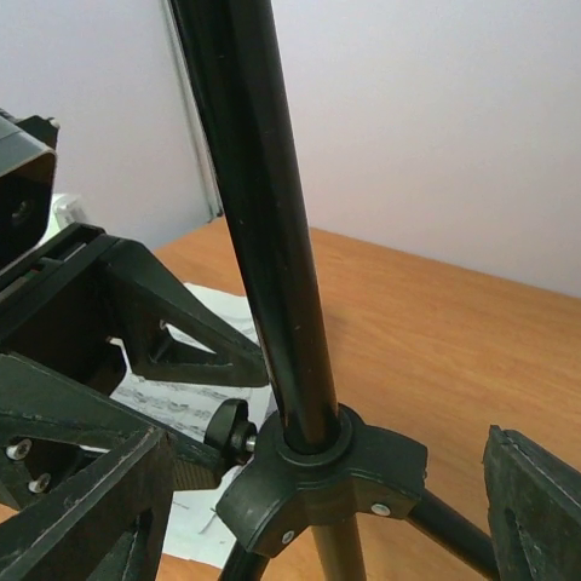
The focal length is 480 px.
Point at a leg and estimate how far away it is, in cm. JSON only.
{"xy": [433, 517], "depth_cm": 15.6}
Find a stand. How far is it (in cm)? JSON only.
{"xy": [323, 466], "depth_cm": 15.0}
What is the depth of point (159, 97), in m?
0.834
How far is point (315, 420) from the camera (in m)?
0.145
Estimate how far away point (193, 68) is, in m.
0.089
